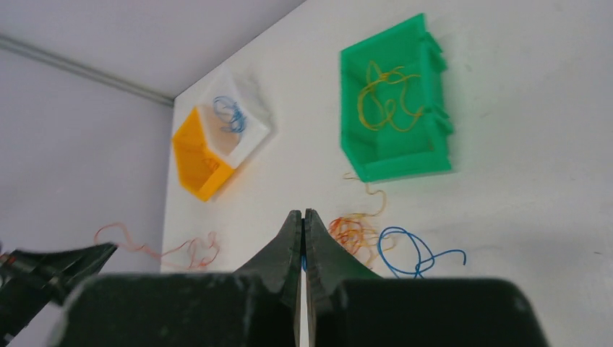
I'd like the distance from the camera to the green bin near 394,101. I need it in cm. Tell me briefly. Around 45 centimeters.
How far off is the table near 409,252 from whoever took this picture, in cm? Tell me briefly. That's 40 centimeters.
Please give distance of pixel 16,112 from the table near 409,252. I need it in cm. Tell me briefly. Looks like 91 centimeters.
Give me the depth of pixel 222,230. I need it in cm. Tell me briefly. Looks like 68 centimeters.
